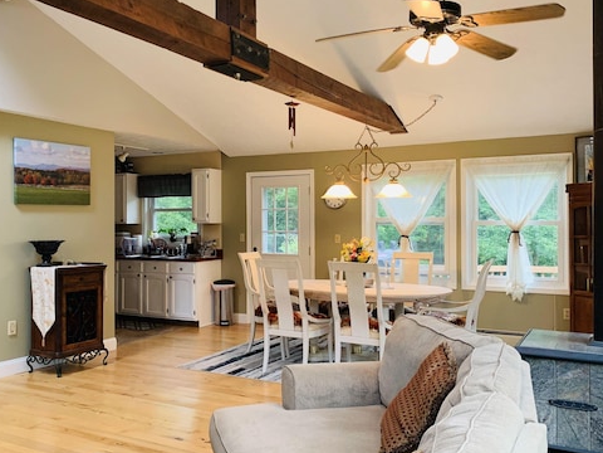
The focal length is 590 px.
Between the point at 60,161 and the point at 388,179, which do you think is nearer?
the point at 60,161

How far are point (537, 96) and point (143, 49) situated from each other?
365 cm

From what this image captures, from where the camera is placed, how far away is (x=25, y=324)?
16.9 feet

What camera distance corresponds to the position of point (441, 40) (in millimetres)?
3123

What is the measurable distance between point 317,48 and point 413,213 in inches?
101

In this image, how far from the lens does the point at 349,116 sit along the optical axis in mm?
5300

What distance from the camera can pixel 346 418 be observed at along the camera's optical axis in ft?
8.46

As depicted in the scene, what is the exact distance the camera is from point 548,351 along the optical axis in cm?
313

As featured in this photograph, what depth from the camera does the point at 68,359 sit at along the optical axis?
538 centimetres

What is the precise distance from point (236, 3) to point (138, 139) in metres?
3.49

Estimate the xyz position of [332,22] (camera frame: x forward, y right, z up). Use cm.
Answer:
(465, 24, 160)

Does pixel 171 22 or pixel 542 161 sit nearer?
pixel 171 22

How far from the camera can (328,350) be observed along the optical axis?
18.4 ft

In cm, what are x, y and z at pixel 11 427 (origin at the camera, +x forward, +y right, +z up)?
(370, -184, -127)

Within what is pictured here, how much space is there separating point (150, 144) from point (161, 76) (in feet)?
4.13

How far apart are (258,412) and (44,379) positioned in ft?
9.93

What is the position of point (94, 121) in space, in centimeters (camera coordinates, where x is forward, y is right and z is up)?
(566, -201, 102)

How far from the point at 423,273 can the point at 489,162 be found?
1417 millimetres

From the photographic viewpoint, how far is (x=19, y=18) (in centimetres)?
486

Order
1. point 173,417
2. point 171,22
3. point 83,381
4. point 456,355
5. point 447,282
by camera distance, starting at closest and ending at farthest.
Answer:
point 456,355 → point 171,22 → point 173,417 → point 83,381 → point 447,282

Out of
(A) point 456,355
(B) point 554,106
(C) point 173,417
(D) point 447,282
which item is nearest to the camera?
(A) point 456,355

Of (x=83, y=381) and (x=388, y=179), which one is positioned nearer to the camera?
(x=83, y=381)

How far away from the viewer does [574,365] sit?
10.1 ft
